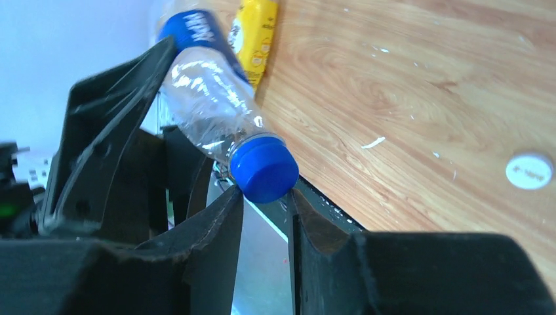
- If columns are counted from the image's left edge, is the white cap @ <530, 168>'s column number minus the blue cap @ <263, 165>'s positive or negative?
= positive
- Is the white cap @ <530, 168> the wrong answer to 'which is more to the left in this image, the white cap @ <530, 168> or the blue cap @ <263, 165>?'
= yes
